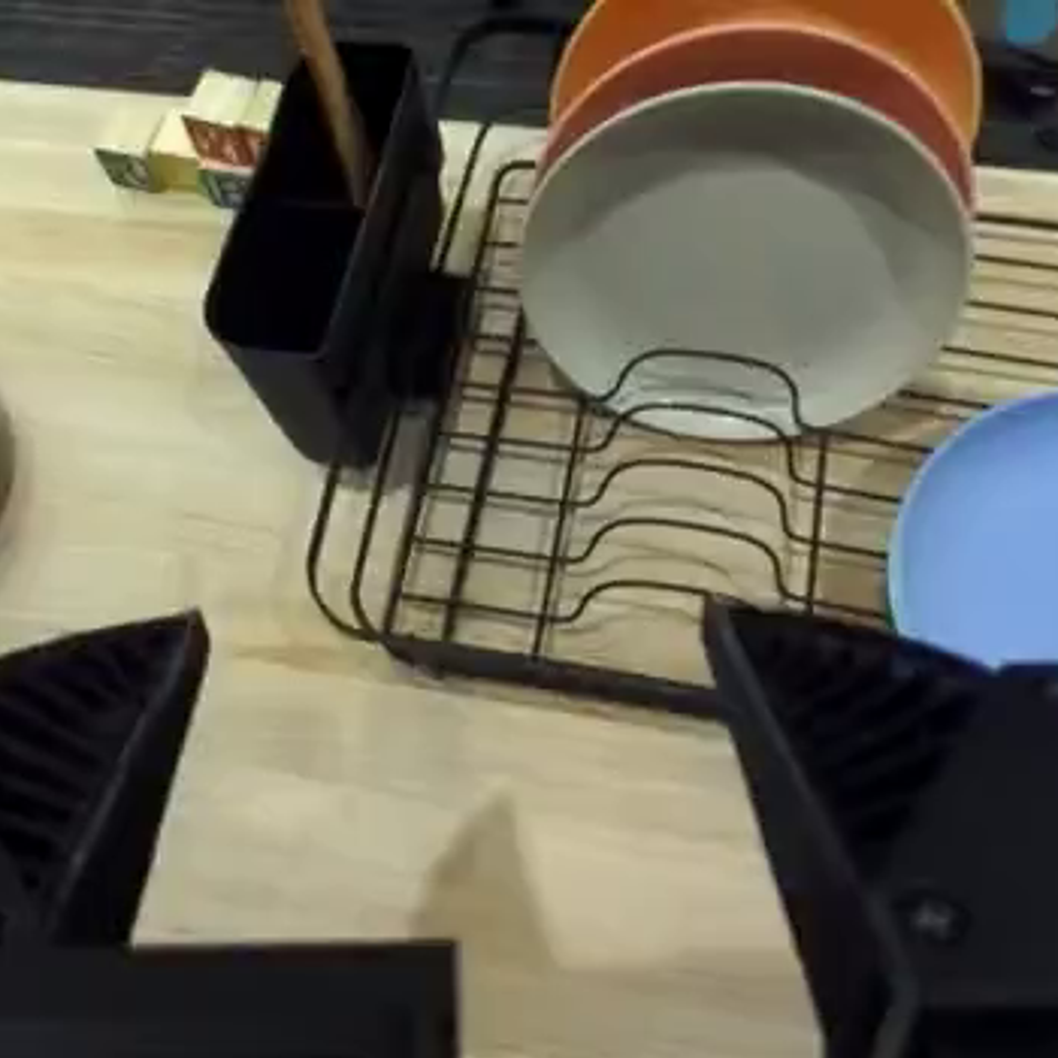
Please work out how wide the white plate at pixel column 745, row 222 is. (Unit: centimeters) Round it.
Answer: 17
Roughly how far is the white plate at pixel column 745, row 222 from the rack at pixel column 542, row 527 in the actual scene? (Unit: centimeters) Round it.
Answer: 16
